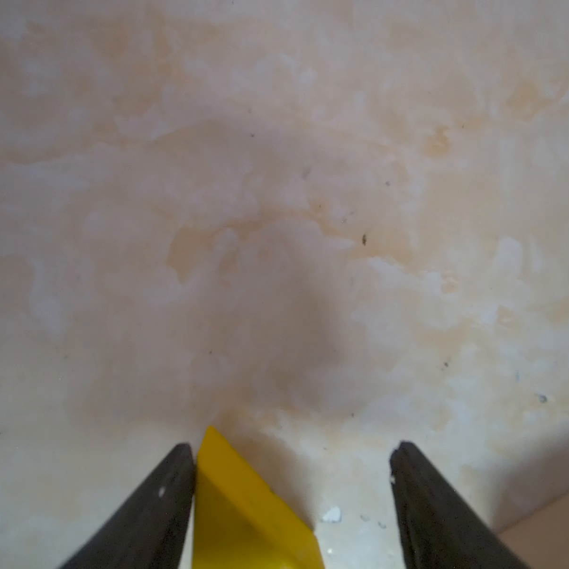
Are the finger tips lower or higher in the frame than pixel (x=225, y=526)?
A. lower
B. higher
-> B. higher
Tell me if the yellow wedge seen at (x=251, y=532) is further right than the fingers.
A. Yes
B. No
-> B. No
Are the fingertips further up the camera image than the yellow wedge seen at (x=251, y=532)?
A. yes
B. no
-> A. yes
